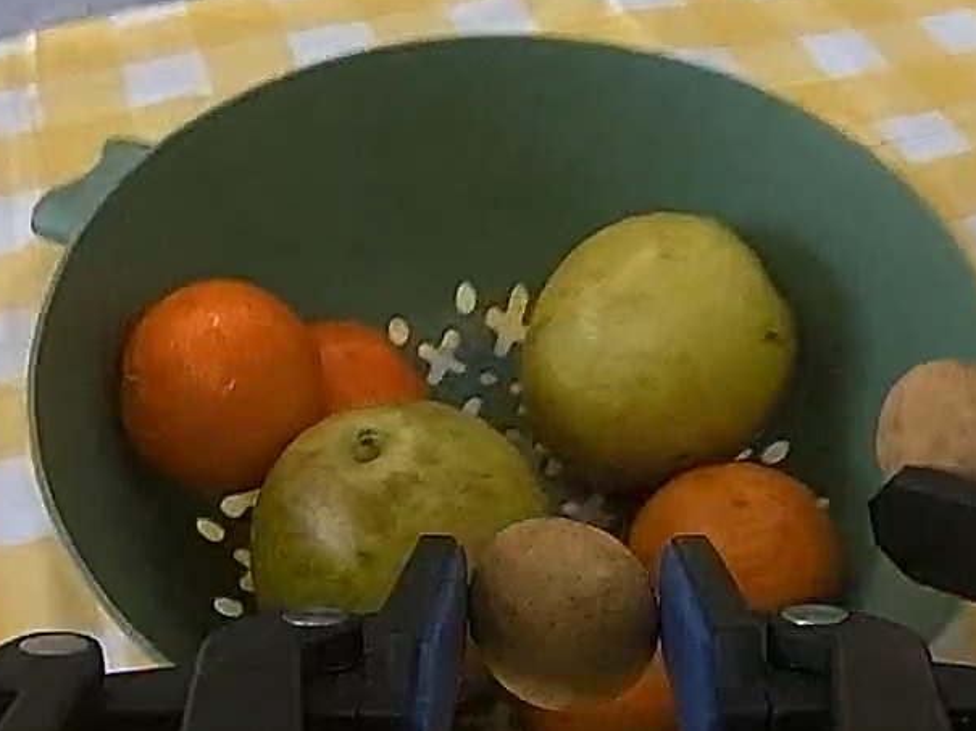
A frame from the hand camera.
the yellow-green fruit located at [655, 334] grasp width: 64 millimetres.
d(the small brown fruit located at [952, 415], the yellow-green fruit located at [655, 334]): 104 millimetres.
the green bowl/the yellow-green fruit located at [655, 334] closer to camera: The yellow-green fruit.
